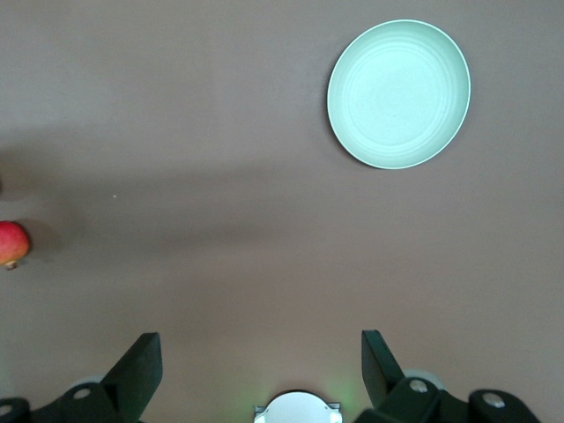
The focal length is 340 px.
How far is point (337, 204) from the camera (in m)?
0.603
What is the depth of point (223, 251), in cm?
63.2
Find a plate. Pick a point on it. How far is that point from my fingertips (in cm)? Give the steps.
Where the fingertips would meet: at (261, 337), depth: about 16.4 cm
Plate: at (398, 92), depth: about 54.7 cm
Ahead = object depth - fingertip depth = 54.7 - 16.4 = 38.3 cm
Right of the fingertips: about 19.5 cm
Down from the fingertips: about -25.3 cm
Distance = sqrt(ahead^2 + right^2 + down^2) = sqrt(38.3^2 + 19.5^2 + (-25.3)^2) = 49.9 cm
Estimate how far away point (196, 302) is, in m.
0.661
